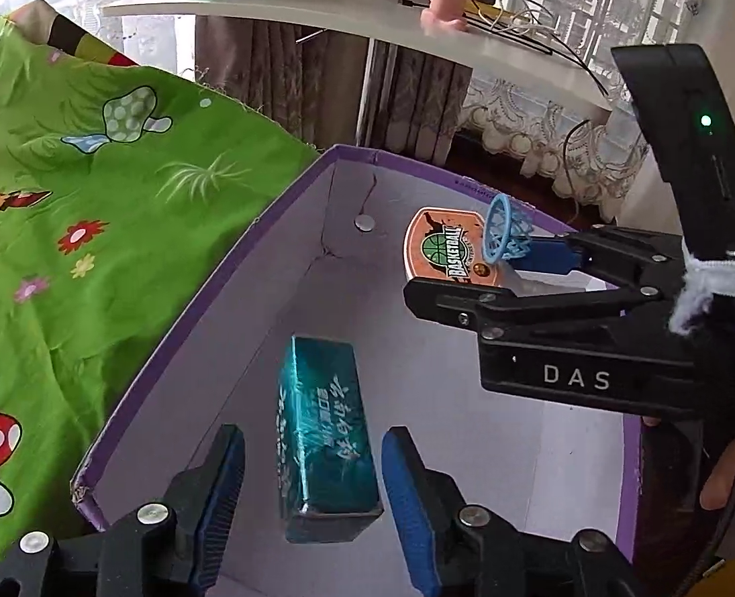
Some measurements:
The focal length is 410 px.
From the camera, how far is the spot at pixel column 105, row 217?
232 mm
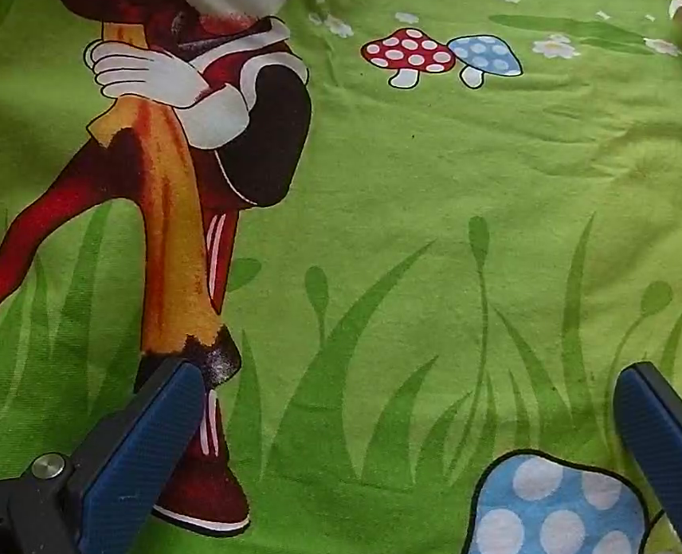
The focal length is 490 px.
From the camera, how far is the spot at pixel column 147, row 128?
124 mm
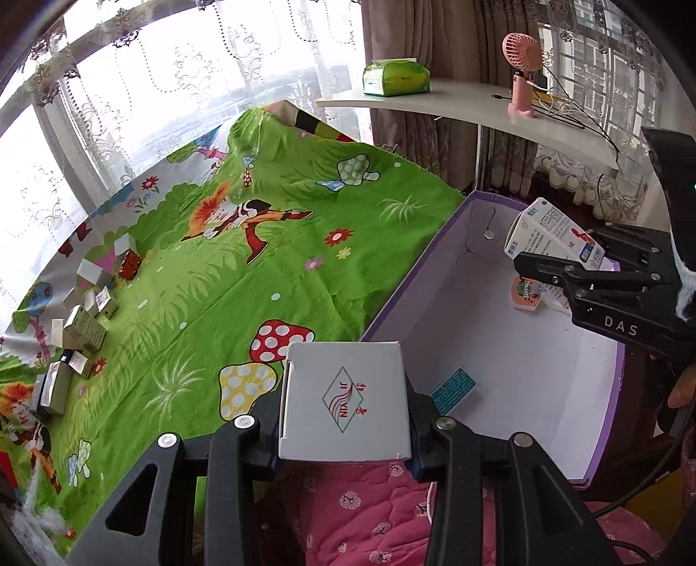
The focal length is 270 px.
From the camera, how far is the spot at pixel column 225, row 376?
229 mm
